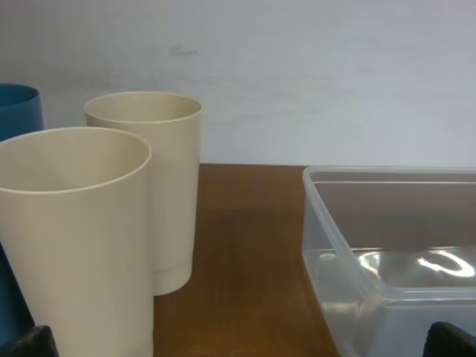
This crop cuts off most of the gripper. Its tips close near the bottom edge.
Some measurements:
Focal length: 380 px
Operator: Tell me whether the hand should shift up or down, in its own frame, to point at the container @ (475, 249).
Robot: down
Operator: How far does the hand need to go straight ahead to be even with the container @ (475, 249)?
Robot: 0.312 metres
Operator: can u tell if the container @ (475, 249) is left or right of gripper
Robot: right
